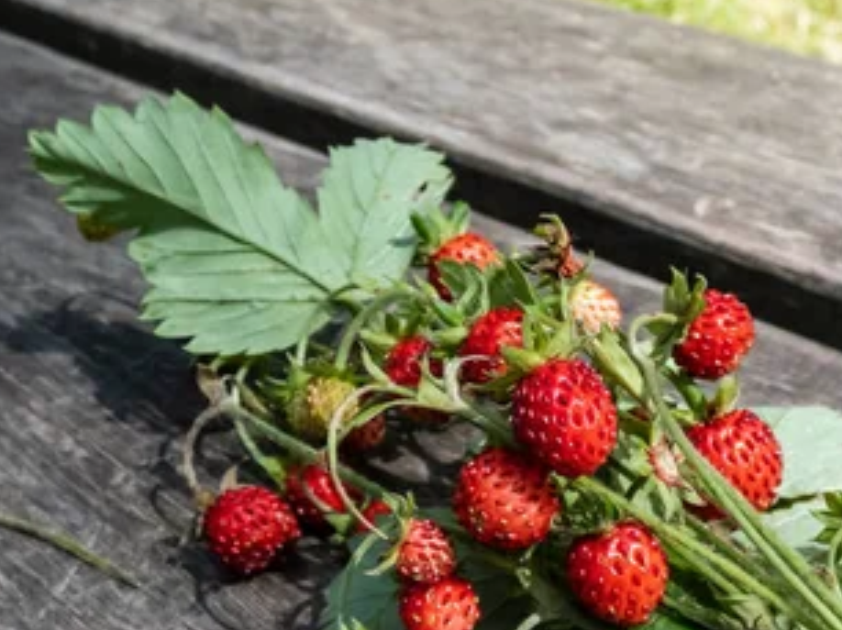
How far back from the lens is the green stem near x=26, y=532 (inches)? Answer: Around 11.2 inches.
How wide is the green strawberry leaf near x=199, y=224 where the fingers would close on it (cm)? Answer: Approximately 2.6 centimeters.
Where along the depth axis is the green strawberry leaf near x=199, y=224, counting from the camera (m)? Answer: The camera is 0.293 meters from the green strawberry leaf near x=199, y=224.
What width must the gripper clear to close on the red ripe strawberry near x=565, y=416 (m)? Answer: Maybe 0.012 meters.
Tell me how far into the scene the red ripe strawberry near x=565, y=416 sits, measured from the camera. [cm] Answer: Roughly 23.4 centimeters from the viewpoint.
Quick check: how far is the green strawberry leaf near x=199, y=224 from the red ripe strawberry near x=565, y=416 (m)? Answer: I'd say 0.082 meters.
